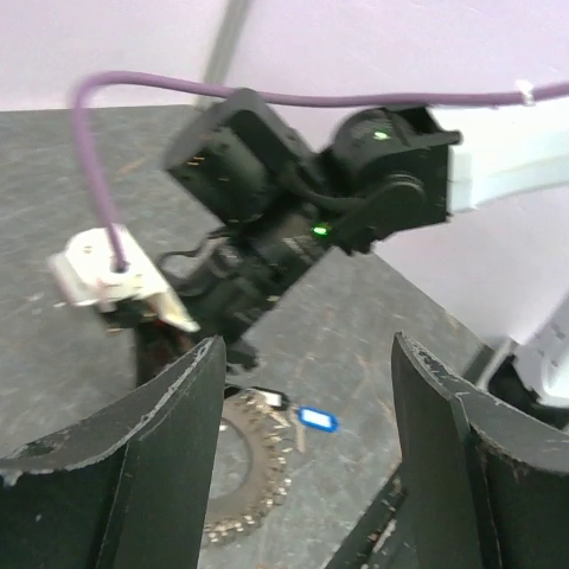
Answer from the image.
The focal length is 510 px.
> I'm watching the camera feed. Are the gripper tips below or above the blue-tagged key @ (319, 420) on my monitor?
above
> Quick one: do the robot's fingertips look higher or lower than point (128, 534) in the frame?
higher
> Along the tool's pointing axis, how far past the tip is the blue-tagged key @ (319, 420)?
0.155 meters
